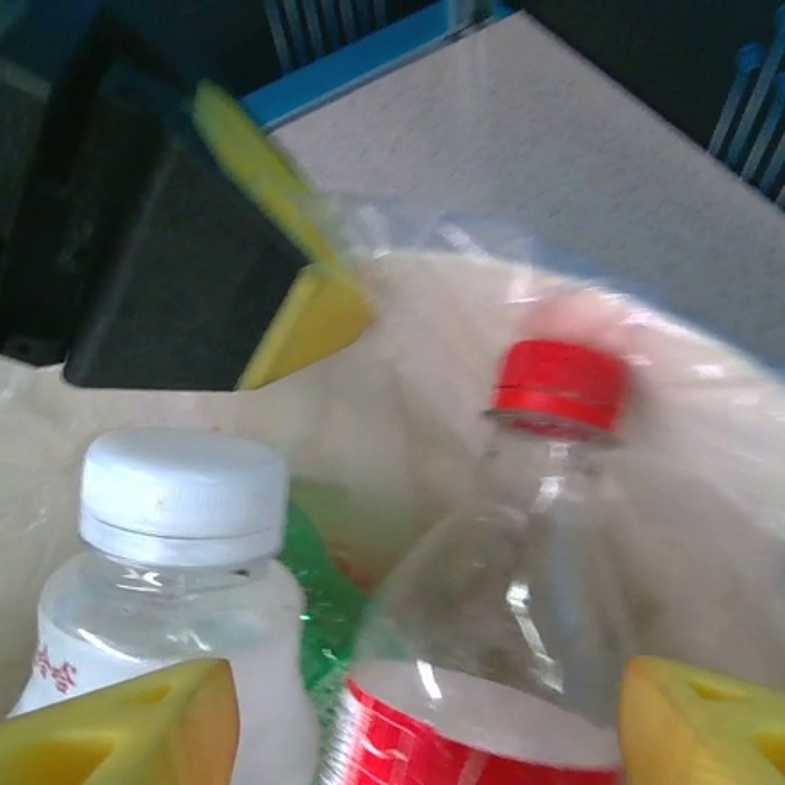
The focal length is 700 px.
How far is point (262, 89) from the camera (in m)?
0.672
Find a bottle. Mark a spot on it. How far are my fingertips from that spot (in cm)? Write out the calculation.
Where the fingertips would meet: at (427, 693), depth ≈ 9.3 cm
Bottle: at (178, 579), depth ≈ 13.5 cm
Forward = object depth - fingertip depth = 13.5 - 9.3 = 4.2 cm
Right of the fingertips ≈ -4.8 cm
Down from the fingertips ≈ -0.6 cm
Total distance = √(forward² + right² + down²) = √(4.2² + (-4.8)² + (-0.6)²) = 6.4 cm
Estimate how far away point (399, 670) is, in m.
0.146
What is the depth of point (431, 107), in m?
0.629
